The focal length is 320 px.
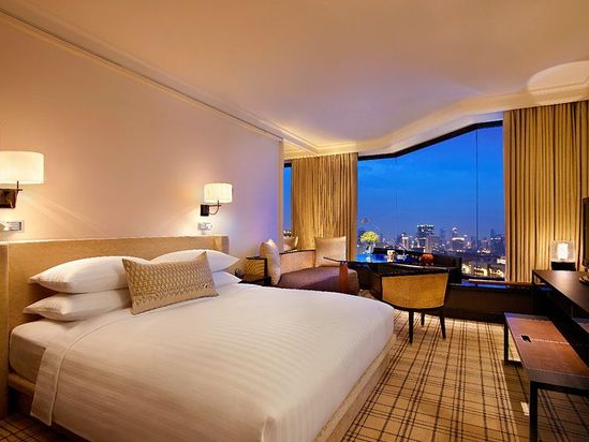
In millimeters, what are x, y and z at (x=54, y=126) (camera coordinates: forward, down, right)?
(2546, -723, -1815)

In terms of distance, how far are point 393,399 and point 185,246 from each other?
247 centimetres

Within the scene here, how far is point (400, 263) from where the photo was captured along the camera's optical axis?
4.86 metres

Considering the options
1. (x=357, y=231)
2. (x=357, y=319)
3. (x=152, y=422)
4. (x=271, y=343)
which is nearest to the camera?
(x=152, y=422)

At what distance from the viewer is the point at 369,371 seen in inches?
82.0

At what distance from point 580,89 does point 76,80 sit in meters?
5.14

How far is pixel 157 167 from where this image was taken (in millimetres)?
3327

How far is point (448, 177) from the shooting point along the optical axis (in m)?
5.27

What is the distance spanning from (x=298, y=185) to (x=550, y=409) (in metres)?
5.38

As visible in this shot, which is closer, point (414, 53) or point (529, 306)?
point (414, 53)

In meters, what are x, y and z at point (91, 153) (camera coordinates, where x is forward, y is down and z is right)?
(2.79, -0.56, -1.69)

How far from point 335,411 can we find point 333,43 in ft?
9.08

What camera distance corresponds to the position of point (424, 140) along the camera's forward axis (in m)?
5.61

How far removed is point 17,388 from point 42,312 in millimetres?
456

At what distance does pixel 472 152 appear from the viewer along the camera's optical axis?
4902mm

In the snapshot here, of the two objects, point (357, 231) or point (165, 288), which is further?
point (357, 231)

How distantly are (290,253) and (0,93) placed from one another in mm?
3738

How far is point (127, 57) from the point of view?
295 centimetres

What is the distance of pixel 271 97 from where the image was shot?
3928 millimetres

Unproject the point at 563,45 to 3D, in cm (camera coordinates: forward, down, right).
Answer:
(271, -158, 243)

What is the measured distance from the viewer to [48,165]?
2528mm

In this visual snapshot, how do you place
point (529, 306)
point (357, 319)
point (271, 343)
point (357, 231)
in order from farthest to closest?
point (357, 231) > point (529, 306) > point (357, 319) > point (271, 343)
